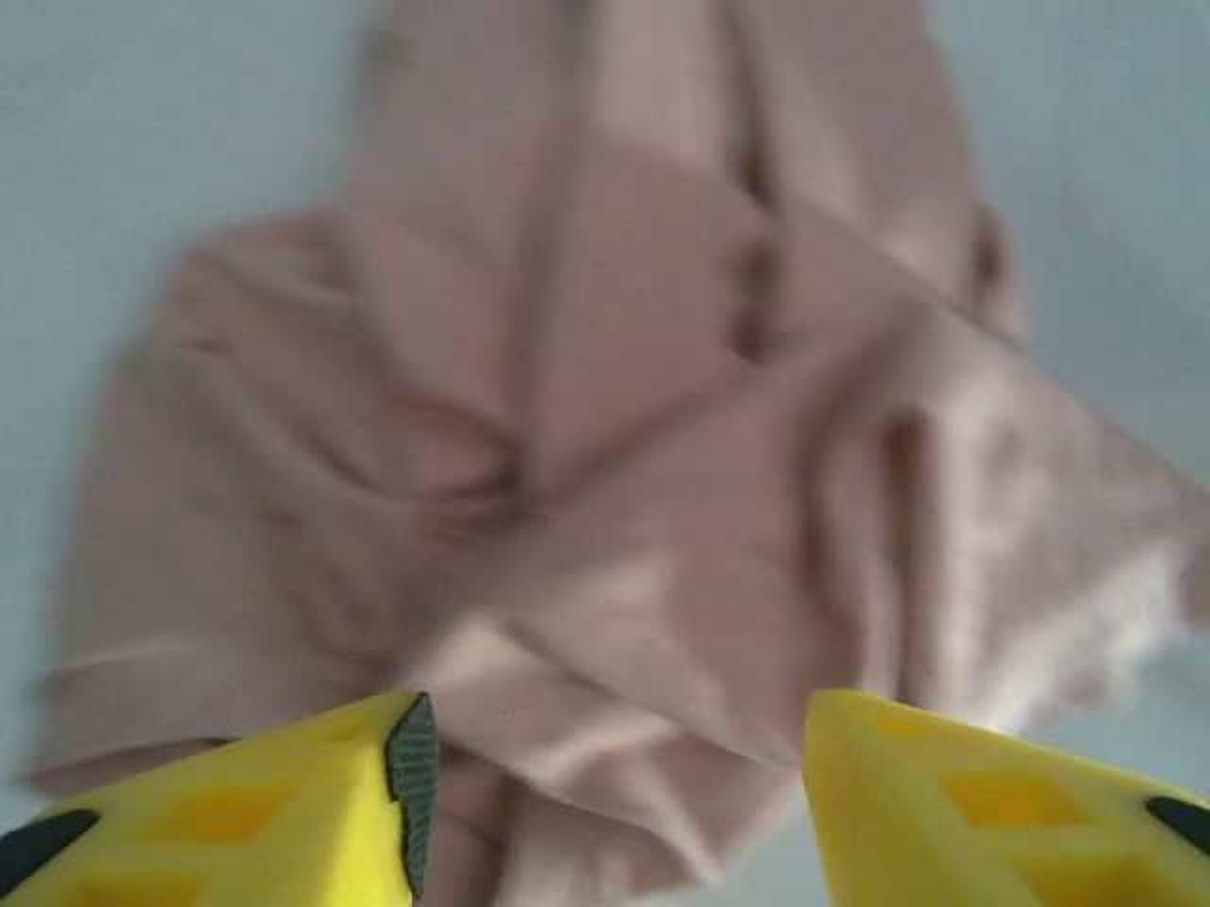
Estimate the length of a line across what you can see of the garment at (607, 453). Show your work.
Real size: about 33.1 cm
Endpoints: (93, 453), (1150, 453)
Size in pixels = 1150 - 93 = 1057 px
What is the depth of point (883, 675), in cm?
19.3
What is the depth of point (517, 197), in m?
0.188
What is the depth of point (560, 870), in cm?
19.1
